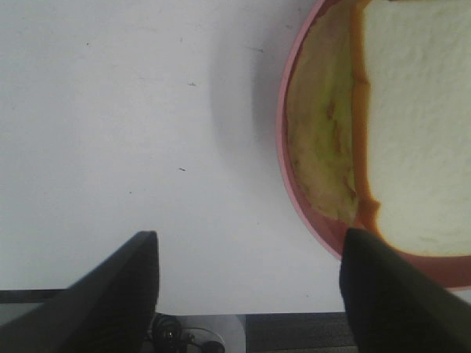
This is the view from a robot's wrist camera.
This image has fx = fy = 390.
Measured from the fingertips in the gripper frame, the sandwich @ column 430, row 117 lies 88 millimetres right, 23 millimetres up and 81 millimetres forward.
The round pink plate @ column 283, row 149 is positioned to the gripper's right.
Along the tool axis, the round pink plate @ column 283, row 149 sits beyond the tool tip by 103 millimetres.
